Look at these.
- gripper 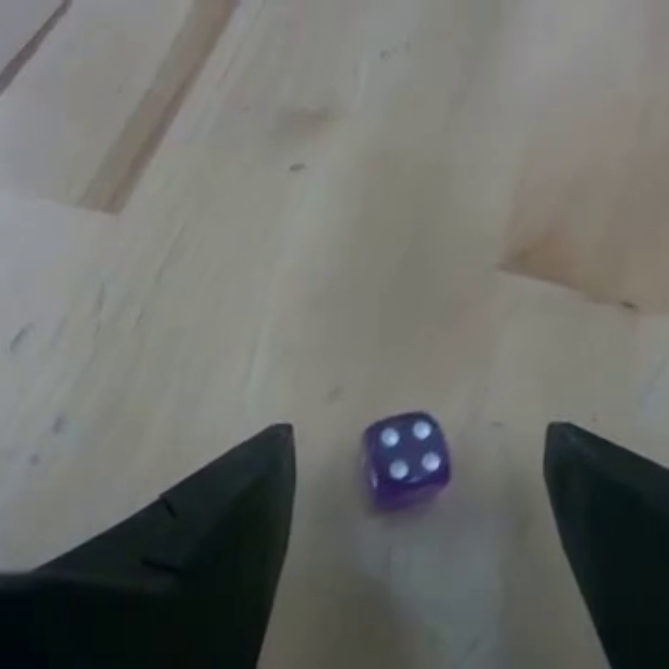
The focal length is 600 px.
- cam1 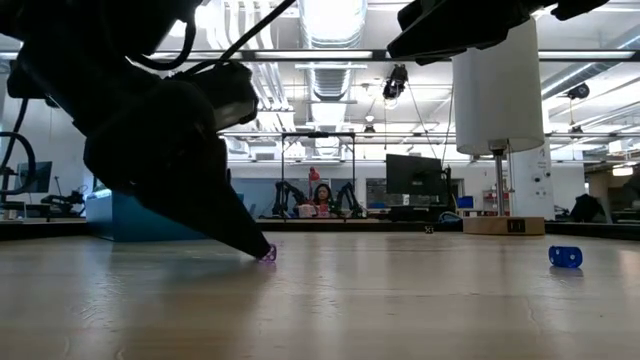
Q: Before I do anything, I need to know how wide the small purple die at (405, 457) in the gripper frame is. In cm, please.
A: 1.5
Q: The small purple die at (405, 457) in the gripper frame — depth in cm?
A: 10.8
